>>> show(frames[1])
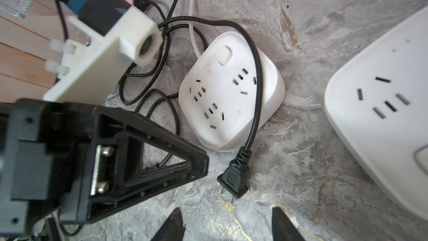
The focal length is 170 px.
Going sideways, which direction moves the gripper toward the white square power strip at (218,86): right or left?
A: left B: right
A
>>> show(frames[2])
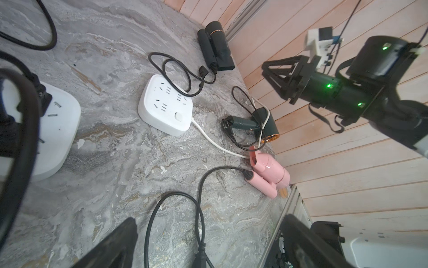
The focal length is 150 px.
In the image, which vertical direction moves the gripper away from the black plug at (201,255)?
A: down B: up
B
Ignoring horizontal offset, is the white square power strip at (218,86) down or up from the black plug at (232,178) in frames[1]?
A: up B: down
A
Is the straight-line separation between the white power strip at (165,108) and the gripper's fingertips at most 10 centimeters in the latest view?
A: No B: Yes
A
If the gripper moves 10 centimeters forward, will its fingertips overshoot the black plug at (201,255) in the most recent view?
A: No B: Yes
B
